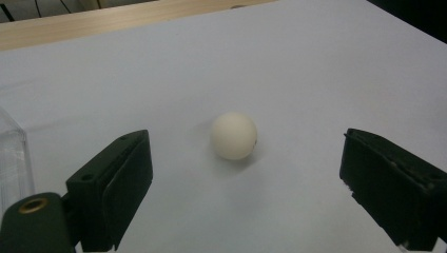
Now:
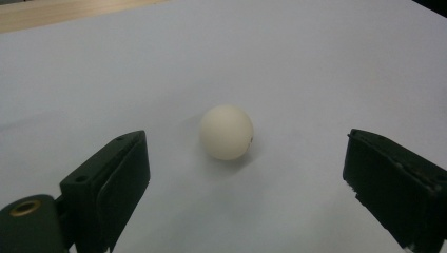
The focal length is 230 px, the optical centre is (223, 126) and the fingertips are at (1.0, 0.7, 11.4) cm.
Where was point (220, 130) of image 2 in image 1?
[229, 133]
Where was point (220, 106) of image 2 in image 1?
[228, 114]
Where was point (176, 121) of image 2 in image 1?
[186, 126]
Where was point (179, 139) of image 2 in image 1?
[189, 142]
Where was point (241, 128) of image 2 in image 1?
[247, 131]
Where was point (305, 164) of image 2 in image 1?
[304, 166]
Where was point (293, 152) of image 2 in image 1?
[293, 154]
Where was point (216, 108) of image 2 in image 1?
[225, 115]
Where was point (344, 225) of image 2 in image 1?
[340, 220]
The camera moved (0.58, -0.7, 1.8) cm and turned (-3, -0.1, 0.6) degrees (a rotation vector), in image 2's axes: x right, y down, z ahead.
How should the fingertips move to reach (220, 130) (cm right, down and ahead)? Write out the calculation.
Same point in image 1: (229, 133)
Lens distortion: small
Corrected for the turn = (229, 133) rotated by (3, 0.1, -0.6) degrees = (229, 121)
Shift in x = 229 - 220 = 9 px, too small to triangulate
Estimated depth ≈ 15.2 cm
Right of the camera = (x - centre x) × depth / focal length = (220 - 223) × 15.2 / 230 = -0.2 cm
Down from the camera = (y - centre y) × depth / focal length = (130 - 126) × 15.2 / 230 = 0.3 cm
From the fingertips = (right, down, depth) - fingertips = (-0.2, 0.3, 15.2) - (1.0, 0.7, 11.4) = (-1.2, -0.4, 3.8) cm
Between the fingers? no
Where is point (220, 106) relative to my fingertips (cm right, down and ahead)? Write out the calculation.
Same point in image 1: (228, 114)
Lens distortion: small
Corrected for the turn = (228, 114) rotated by (3, 0.1, -0.6) degrees = (228, 102)
Shift in x = 228 - 220 = 8 px, too small to triangulate
Estimated depth ≈ 15.9 cm
Right of the camera = (x - centre x) × depth / focal length = (220 - 223) × 15.9 / 230 = -0.2 cm
Down from the camera = (y - centre y) × depth / focal length = (106 - 126) × 15.9 / 230 = -1.4 cm
From the fingertips = (right, down, depth) - fingertips = (-0.2, -1.4, 15.9) - (1.0, 0.7, 11.4) = (-1.2, -2.1, 4.5) cm
Between the fingers? no
